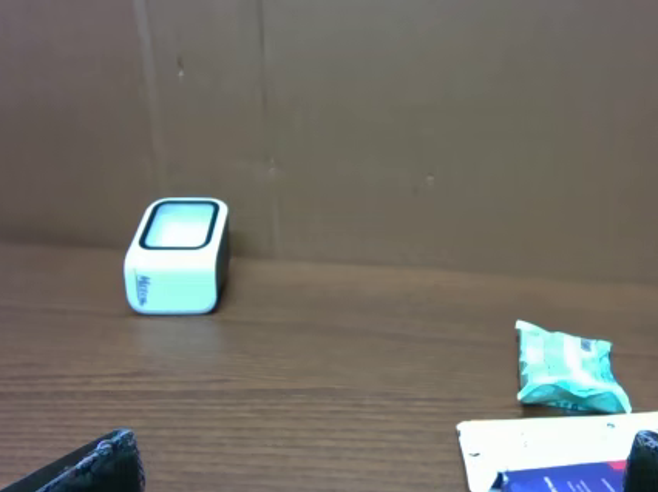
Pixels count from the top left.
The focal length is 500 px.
how much left or right till im lined up with the packet located at (567, 380)
Use inches. Round it.
6 right

After going 5 in forward, am I still short of the packet located at (567, 380)?
yes

